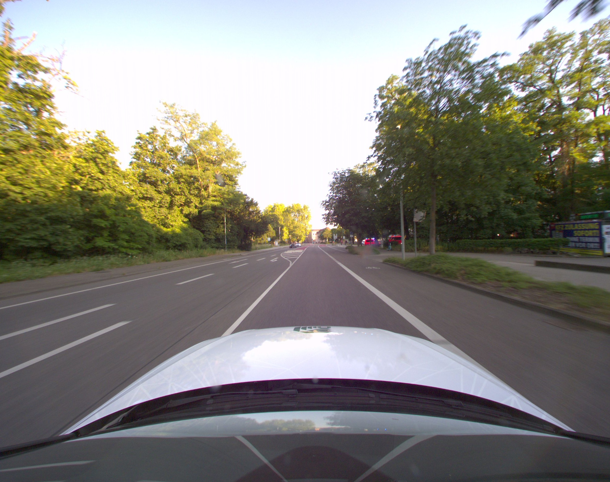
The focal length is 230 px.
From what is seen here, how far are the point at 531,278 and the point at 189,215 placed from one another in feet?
121

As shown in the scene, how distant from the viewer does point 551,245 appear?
1853cm

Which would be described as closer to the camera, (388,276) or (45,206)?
(388,276)

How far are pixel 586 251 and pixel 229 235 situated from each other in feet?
135

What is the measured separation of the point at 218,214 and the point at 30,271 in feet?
77.3

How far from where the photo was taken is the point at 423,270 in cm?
1047

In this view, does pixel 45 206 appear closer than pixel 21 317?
No

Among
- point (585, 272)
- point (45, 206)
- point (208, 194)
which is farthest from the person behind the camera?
point (208, 194)

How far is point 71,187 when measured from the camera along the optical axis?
16.6 metres

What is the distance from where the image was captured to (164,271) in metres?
14.8

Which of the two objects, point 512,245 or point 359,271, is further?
point 512,245

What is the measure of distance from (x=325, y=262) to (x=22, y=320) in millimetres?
14049

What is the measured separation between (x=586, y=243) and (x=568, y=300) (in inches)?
815

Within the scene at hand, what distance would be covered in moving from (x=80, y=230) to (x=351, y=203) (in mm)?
27477

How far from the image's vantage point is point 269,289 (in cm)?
745

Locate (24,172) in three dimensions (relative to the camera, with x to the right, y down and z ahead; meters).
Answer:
(-15.94, -3.70, 12.79)

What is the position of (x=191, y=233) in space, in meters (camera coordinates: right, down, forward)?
(-14.54, -0.78, 28.10)

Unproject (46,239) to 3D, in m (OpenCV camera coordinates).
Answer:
(-15.68, -0.01, 13.63)

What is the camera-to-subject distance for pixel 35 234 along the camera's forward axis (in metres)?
13.0

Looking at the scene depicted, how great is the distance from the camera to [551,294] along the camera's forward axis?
225 inches

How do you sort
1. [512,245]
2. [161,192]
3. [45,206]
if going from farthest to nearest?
1. [161,192]
2. [512,245]
3. [45,206]

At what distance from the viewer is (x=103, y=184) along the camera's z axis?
18.7 m

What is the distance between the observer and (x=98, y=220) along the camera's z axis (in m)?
16.4
